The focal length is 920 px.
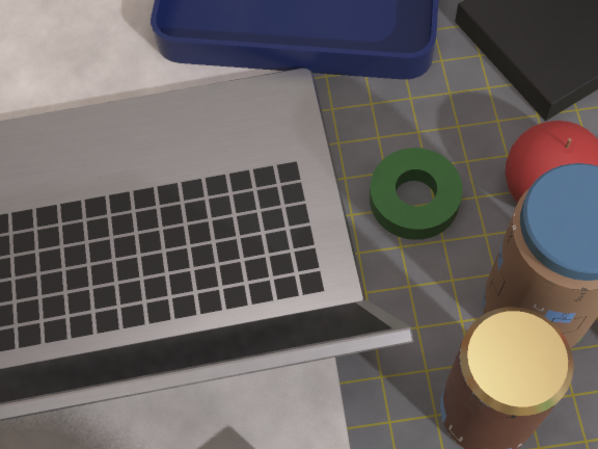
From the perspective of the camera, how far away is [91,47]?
798mm

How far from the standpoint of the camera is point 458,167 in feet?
2.409

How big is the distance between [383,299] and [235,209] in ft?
0.436

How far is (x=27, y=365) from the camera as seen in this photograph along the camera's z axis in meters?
0.645

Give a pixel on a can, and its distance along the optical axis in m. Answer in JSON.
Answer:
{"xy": [505, 380], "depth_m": 0.534}

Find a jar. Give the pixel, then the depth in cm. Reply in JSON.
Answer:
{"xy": [565, 248], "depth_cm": 53.4}

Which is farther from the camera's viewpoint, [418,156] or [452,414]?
[418,156]

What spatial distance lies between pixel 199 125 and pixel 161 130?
0.031m

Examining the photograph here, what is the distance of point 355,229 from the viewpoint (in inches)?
28.12

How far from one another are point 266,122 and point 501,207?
198mm

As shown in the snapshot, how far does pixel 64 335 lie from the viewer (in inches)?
26.43

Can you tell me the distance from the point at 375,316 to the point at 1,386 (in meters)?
0.226

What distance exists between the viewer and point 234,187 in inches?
28.30

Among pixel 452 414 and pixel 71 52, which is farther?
pixel 71 52

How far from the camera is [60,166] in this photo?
0.734 m

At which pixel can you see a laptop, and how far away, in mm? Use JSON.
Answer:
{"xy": [157, 247], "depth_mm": 699}

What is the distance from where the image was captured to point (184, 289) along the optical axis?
68.3 centimetres

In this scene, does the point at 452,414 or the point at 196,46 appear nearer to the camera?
the point at 452,414

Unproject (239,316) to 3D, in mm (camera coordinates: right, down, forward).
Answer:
(-43, 67, 674)

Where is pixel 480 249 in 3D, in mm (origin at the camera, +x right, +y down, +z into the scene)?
(138, 19, 703)
